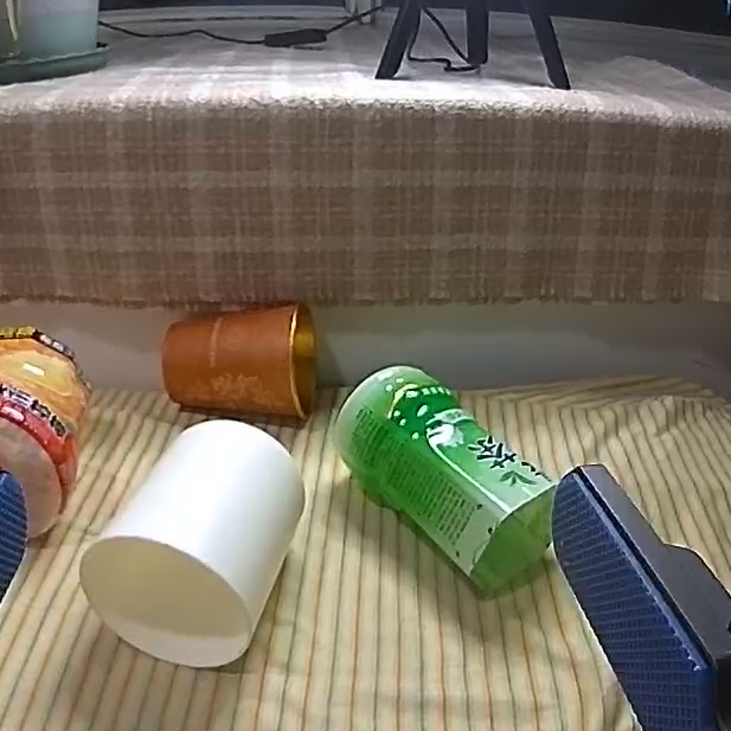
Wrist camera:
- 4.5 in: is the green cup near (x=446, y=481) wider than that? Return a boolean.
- false
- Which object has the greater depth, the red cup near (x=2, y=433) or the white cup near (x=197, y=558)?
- the red cup
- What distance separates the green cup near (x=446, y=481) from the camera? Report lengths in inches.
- about 12.6 in
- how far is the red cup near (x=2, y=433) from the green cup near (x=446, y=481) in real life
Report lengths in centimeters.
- about 20.8 cm
